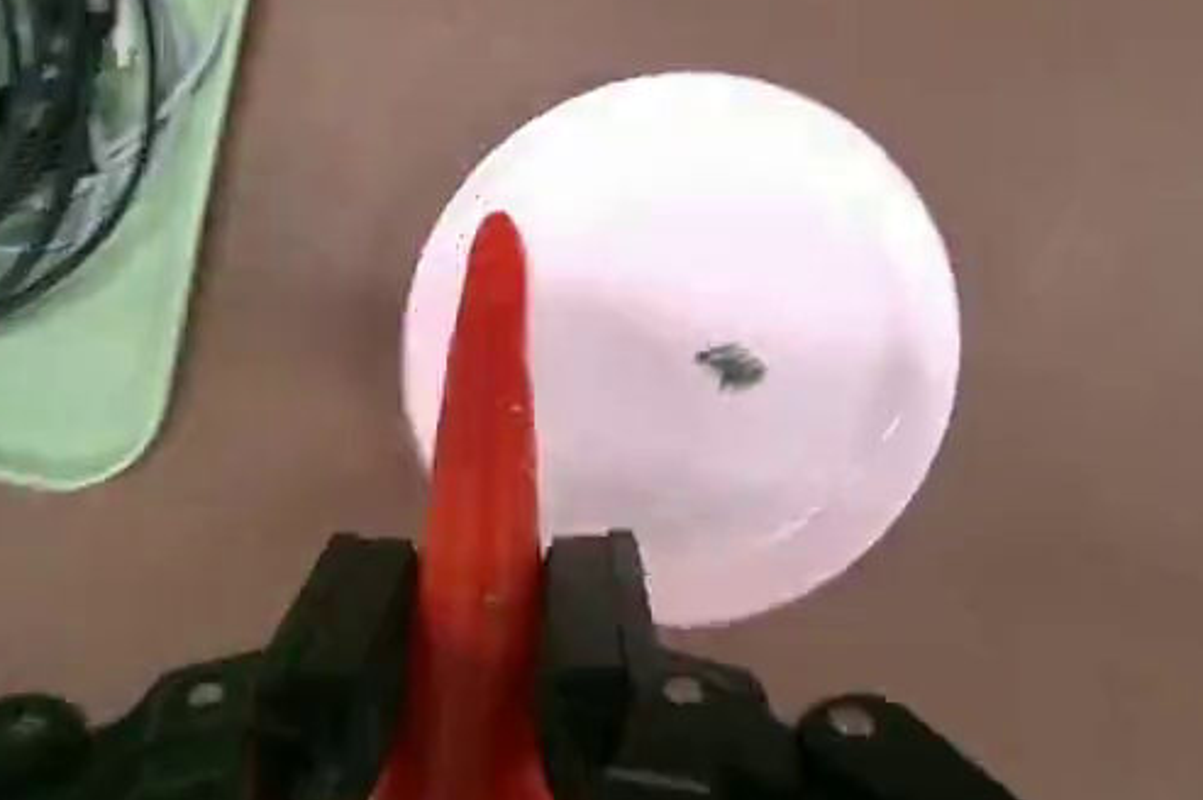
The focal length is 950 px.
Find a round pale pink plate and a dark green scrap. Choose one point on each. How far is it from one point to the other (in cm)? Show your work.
Round pale pink plate: pixel (657, 493), depth ≈ 32.7 cm
Dark green scrap: pixel (735, 367), depth ≈ 32.7 cm
Offset across the image ≈ 5.2 cm
Depth offset = 32.7 − 32.7 = 0.0 cm
Total distance = √(offset across the image² + depth offset²) = √(5.2² + 0.0²) = 5.2 cm
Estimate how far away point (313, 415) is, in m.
0.327
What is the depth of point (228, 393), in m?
0.325
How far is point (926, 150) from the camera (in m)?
0.330
